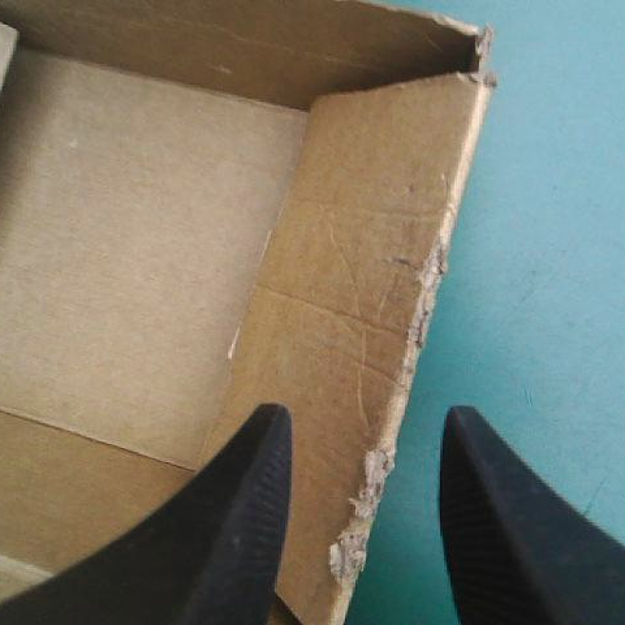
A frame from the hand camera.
finger-to-box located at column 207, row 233 gap: 7.0 inches
